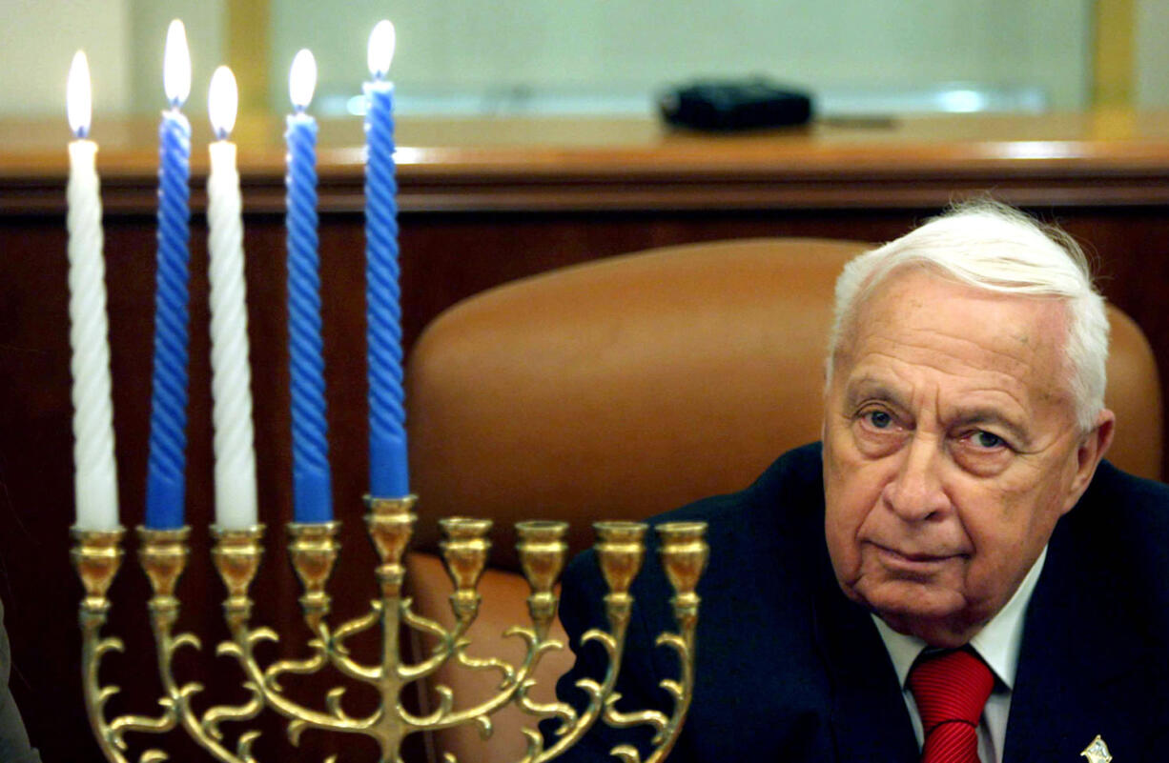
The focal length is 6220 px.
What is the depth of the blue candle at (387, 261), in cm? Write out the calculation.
Edges: (375, 26), (389, 498)
Real size ≈ 14.5 cm
Size in the image = √((389 - 375)² + (498 - 26)²) = 472 px
Depth = focal length · real size / size in the image = 6220 · 14.5 / 472 = 191.1 cm
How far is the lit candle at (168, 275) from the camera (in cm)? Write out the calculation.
Edges: (177, 19), (164, 528)
Real size ≈ 15.7 cm
Size in the image = √((177 - 164)² + (528 - 19)²) = 509 px
Depth = focal length · real size / size in the image = 6220 · 15.7 / 509 = 191.9 cm
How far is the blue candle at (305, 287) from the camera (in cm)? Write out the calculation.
Edges: (296, 53), (314, 524)
Real size ≈ 14.5 cm
Size in the image = √((314 - 296)² + (524 - 53)²) = 471 px
Depth = focal length · real size / size in the image = 6220 · 14.5 / 471 = 191.5 cm
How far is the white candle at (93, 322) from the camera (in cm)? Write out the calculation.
Edges: (81, 51), (96, 531)
Real size ≈ 14.6 cm
Size in the image = √((96 - 81)² + (531 - 51)²) = 480 px
Depth = focal length · real size / size in the image = 6220 · 14.6 / 480 = 189.2 cm
